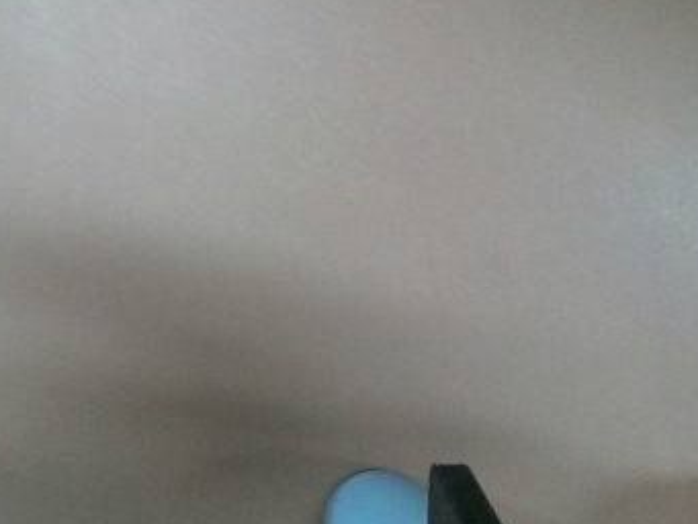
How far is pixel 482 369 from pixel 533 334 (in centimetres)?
3.7

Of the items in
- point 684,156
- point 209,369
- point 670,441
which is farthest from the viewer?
point 670,441

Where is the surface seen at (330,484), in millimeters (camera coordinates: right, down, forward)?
(-12, 130, 483)

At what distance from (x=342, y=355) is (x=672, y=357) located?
0.209 meters

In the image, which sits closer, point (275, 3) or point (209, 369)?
point (275, 3)

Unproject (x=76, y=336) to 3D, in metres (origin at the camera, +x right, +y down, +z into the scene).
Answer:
(-0.149, 0.041, 0.426)

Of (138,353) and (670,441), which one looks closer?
(138,353)

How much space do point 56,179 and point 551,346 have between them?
0.305 metres

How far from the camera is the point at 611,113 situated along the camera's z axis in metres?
0.479

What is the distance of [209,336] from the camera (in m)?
0.445

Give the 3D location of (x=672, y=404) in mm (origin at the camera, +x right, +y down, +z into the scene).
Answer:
(198, 87, 531)

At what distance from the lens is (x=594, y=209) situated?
49.0cm

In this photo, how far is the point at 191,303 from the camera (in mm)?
439

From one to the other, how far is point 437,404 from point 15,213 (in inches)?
10.47

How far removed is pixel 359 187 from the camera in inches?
17.68

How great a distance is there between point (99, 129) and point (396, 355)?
0.698ft

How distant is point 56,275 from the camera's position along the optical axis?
0.416m

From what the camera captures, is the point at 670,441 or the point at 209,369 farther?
the point at 670,441

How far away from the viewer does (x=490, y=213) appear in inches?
18.61

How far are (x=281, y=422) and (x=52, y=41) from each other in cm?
24.8

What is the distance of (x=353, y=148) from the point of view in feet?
1.455

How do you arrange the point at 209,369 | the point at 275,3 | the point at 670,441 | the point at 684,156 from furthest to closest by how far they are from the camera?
the point at 670,441 → the point at 684,156 → the point at 209,369 → the point at 275,3

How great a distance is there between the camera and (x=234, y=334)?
1.472 feet
